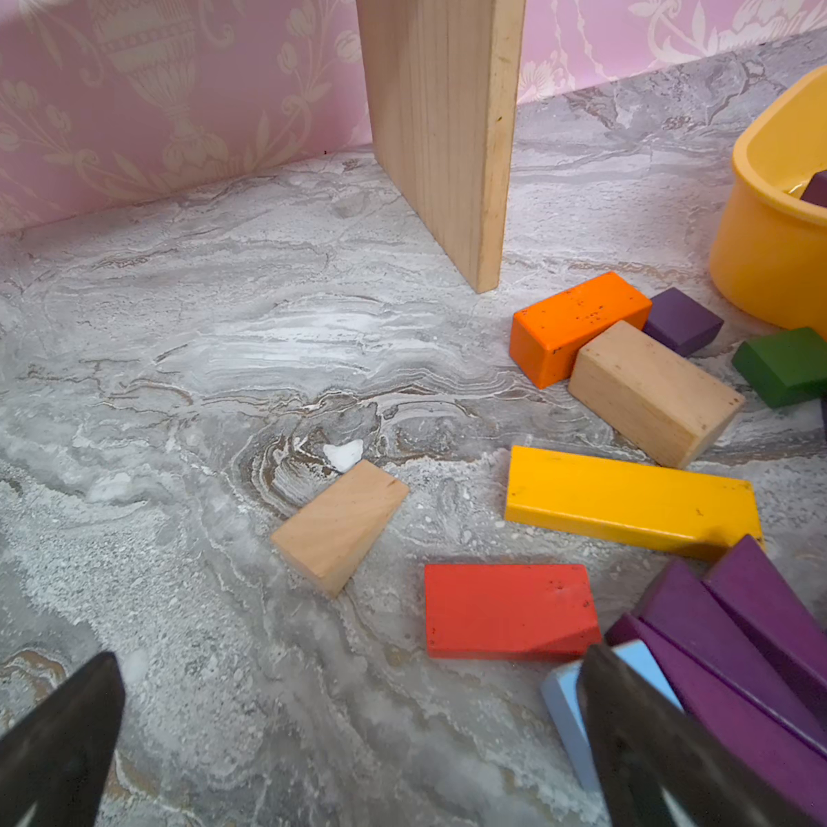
1. How wide is the yellow block near (662,509), so I know how far to open the claw?
Options: 3 cm | 6 cm
3 cm
2. Depth comparison between the tan block near (644,389) and the light blue block near (561,681): which is farther?
Options: the light blue block | the tan block
the tan block
3. distance the light blue block near (561,681) and the green block near (791,366)
Options: 18 cm | 8 cm | 38 cm | 4 cm
18 cm
4. For this image, determine the depth of the orange block near (561,322).
Options: 8 cm | 23 cm | 14 cm
23 cm
5. Quick one: depth of the green block near (791,366)?
Options: 21 cm | 99 cm | 45 cm
21 cm
